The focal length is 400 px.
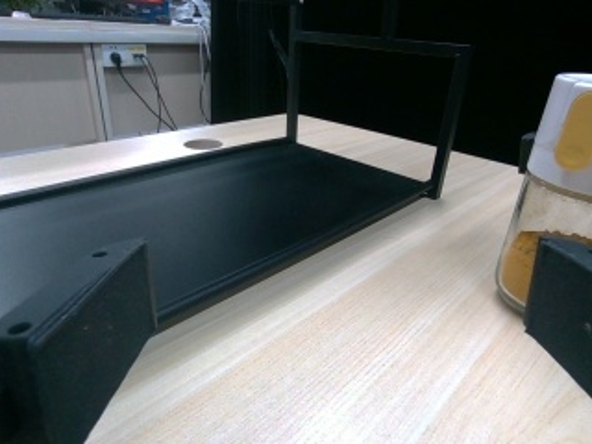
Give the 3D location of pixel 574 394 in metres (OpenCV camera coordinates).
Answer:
(0.137, 0.085, 0.191)

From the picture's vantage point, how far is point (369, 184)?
415 mm

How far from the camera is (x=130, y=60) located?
1.588m

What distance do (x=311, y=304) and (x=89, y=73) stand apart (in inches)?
62.64

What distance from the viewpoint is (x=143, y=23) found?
1749mm

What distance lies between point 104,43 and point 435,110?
122.6 cm

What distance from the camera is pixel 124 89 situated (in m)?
1.617

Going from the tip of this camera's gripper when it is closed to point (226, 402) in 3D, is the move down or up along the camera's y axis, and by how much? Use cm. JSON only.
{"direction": "down", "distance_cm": 7.4}

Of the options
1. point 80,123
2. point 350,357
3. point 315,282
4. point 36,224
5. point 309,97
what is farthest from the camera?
point 80,123

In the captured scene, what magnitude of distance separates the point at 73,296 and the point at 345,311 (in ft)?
0.640

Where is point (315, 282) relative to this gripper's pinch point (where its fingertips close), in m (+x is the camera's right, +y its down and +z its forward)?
(0.000, 0.033, 0.157)

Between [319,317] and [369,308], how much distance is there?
3.3 centimetres

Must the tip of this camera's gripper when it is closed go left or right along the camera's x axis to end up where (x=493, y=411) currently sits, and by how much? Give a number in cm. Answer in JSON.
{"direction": "right", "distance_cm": 7.8}

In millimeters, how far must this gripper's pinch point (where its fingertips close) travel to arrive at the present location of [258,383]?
110

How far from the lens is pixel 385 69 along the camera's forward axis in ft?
3.656

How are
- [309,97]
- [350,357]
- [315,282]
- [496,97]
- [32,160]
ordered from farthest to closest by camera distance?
[309,97]
[496,97]
[32,160]
[315,282]
[350,357]

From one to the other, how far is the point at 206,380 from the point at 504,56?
1.008 metres

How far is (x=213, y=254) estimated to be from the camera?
28.3cm

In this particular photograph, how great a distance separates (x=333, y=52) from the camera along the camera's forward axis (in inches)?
48.40

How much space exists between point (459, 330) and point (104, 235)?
0.253m

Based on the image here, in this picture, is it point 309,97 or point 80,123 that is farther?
point 80,123

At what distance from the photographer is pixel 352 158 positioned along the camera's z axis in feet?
1.724

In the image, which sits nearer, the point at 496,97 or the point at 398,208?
the point at 398,208

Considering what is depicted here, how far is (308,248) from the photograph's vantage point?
0.291 meters

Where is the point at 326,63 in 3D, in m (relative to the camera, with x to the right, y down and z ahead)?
(0.097, -0.497, 1.260)

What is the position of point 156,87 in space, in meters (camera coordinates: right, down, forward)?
(-0.587, -0.565, 1.706)

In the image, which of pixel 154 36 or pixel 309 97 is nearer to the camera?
pixel 309 97
